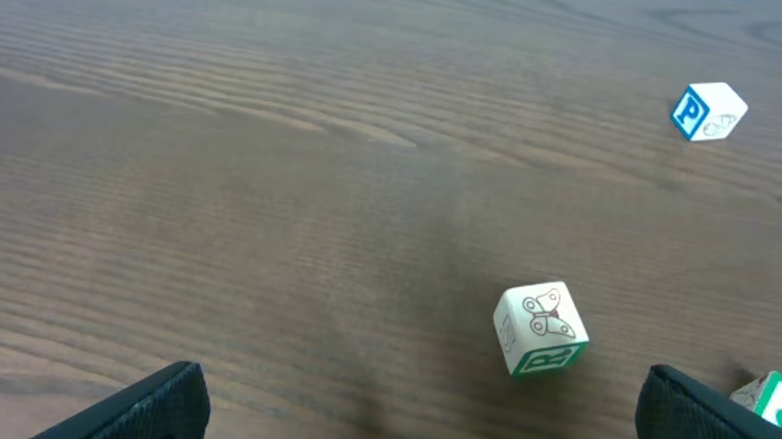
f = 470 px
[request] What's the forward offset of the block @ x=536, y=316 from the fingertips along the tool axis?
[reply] 0.095 metres.
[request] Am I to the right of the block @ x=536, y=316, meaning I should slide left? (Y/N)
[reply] N.
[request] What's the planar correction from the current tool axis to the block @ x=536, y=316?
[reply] Right: 0.052 metres and down: 0.054 metres.
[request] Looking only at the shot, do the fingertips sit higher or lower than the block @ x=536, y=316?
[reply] Lower.
